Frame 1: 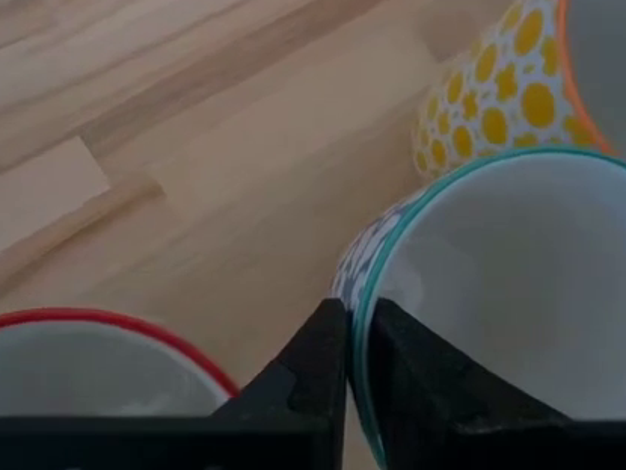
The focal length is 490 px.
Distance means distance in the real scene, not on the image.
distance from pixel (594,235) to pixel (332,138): 26.4cm.
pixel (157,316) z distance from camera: 33.4cm.
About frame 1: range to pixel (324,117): 37.6cm.
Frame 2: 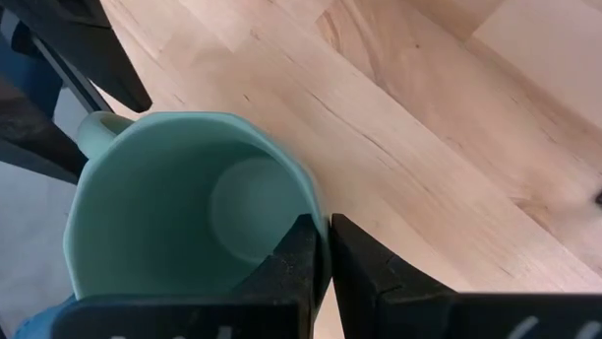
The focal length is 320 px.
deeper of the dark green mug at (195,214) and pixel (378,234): Pixel (378,234).
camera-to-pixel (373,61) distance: 18.8cm.
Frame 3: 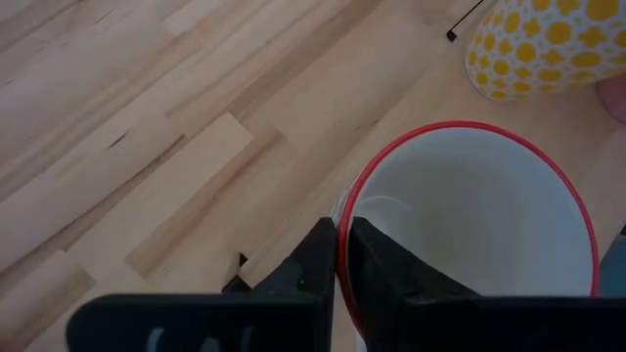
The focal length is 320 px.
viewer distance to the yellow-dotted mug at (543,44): 17.2cm.
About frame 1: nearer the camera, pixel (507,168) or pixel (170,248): Pixel (507,168).
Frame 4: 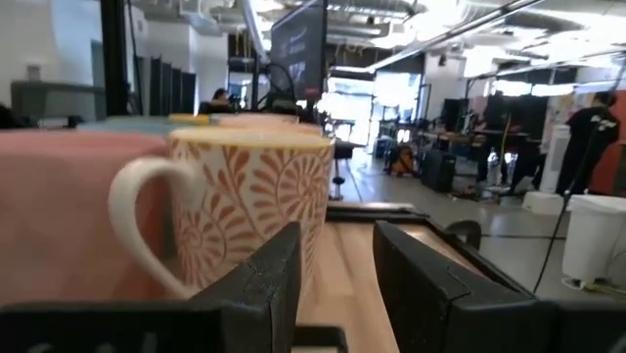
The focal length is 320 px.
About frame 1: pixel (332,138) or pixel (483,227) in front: Pixel (483,227).
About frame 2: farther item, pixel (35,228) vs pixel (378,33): Pixel (35,228).
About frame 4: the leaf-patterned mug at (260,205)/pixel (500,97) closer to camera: The leaf-patterned mug at (260,205).
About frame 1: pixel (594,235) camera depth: 12.9cm.
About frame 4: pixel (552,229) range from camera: 338.3cm.
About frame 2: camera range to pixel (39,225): 143.2cm.
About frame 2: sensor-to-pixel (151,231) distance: 12.1cm.
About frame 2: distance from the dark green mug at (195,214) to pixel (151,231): 2.5cm.
